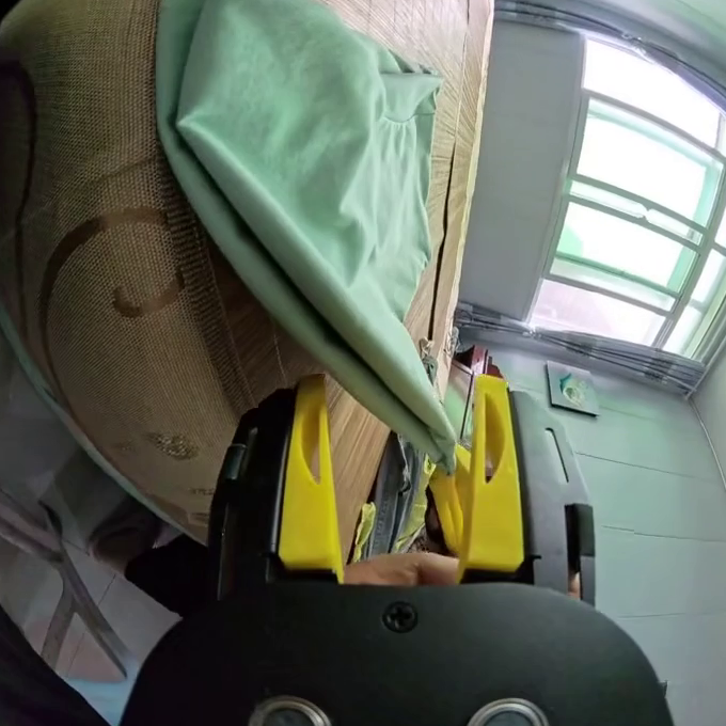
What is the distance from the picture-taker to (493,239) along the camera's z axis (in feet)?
7.895

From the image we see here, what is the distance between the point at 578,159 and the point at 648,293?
4.967 feet

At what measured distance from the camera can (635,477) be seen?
5.706ft

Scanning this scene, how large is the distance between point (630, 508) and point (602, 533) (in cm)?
38.5

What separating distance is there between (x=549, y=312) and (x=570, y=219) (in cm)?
98.6

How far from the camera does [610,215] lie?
1.888 metres

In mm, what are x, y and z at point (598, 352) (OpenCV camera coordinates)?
(2428, -148, 2532)

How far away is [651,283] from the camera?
2034 millimetres

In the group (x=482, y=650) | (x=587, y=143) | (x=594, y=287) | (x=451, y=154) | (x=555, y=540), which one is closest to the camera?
(x=482, y=650)

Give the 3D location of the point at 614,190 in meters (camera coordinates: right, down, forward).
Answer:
(2.057, -1.532, 1.746)

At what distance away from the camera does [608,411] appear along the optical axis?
225.5 cm

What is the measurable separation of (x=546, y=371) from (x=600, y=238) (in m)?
1.409

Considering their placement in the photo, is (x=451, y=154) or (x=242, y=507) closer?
(x=242, y=507)

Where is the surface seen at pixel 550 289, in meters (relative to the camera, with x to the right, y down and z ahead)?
(1.824, -0.757, 2.575)

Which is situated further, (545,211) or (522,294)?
(522,294)

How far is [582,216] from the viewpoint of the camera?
6.657 feet

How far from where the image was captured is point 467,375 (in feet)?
7.489

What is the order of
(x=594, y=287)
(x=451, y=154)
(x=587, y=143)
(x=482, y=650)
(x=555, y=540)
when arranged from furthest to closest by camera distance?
(x=594, y=287), (x=587, y=143), (x=451, y=154), (x=555, y=540), (x=482, y=650)

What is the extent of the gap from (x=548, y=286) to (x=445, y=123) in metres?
2.621

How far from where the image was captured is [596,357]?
256.7 centimetres

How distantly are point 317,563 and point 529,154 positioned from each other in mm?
2829

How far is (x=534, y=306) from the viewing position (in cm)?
267.2

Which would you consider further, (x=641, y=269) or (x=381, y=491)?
(x=641, y=269)
